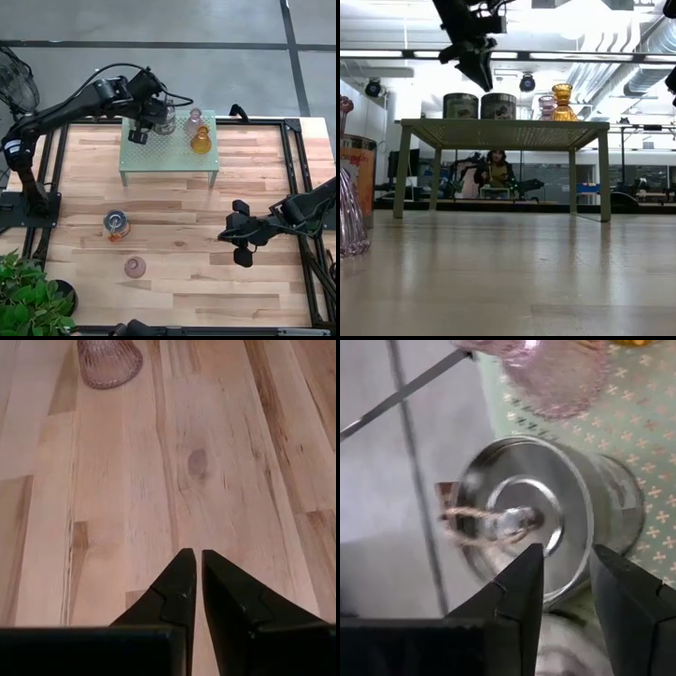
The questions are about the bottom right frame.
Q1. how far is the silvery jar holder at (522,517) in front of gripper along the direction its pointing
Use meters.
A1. 0.023 meters

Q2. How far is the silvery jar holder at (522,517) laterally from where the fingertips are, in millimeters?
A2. 19 millimeters to the left

